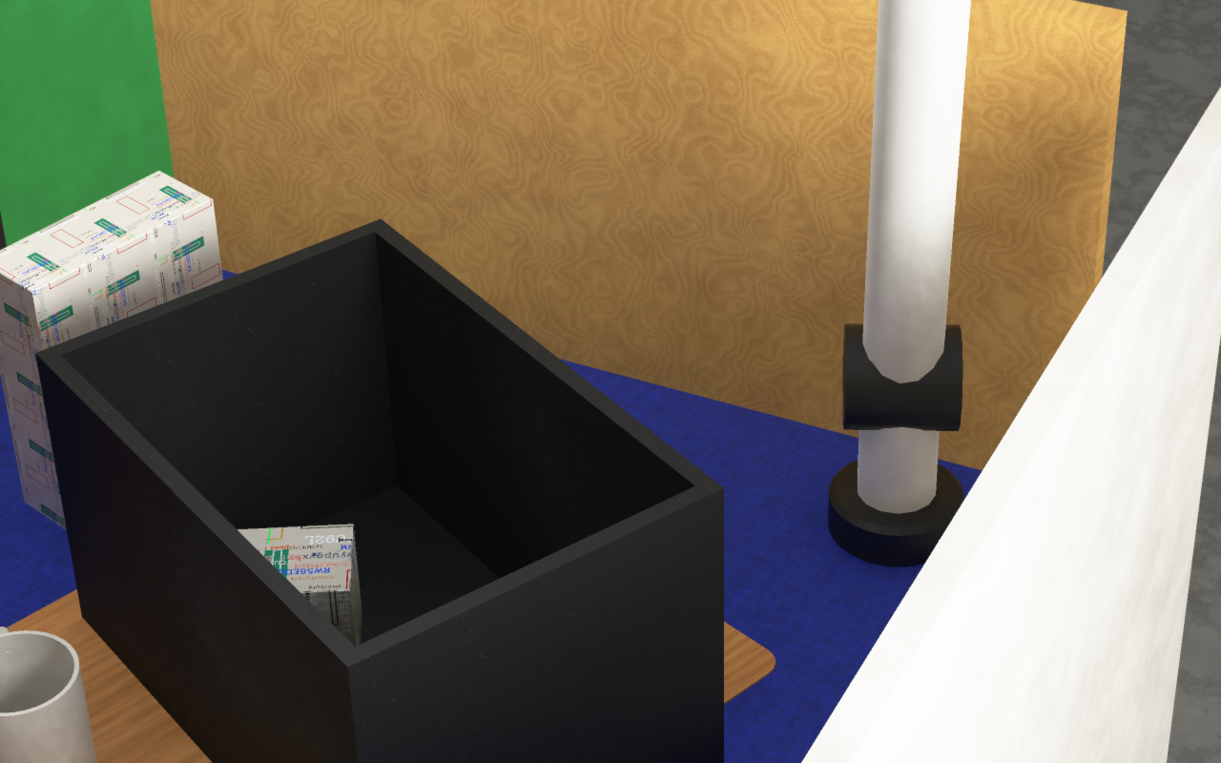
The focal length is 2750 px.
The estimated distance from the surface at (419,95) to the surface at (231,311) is 0.41 m.
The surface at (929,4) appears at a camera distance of 1.60 m.
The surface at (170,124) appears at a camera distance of 2.32 m.
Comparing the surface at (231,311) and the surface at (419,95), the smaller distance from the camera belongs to the surface at (231,311).
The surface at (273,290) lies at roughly 1.83 m from the camera.
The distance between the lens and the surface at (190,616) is 1.69 m.
